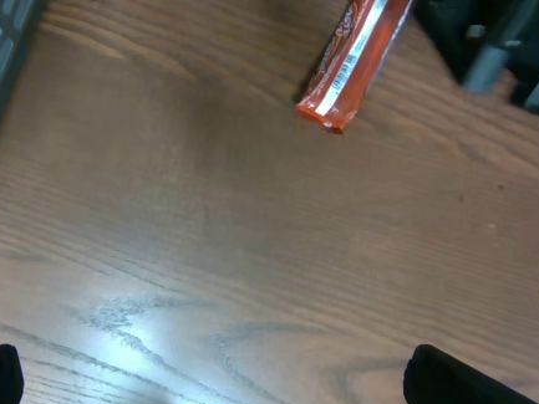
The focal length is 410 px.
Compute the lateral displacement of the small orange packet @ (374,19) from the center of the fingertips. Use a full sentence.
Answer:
The side offset from the fingertips to the small orange packet @ (374,19) works out to 13.1 centimetres to the right.
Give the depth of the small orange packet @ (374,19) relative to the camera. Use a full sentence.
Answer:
From where the picture was taken, the small orange packet @ (374,19) is about 32.3 centimetres away.
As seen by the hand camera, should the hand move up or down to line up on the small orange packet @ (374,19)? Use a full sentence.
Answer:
In the wrist camera image, pointing straight at the small orange packet @ (374,19) requires the gripper to move up.
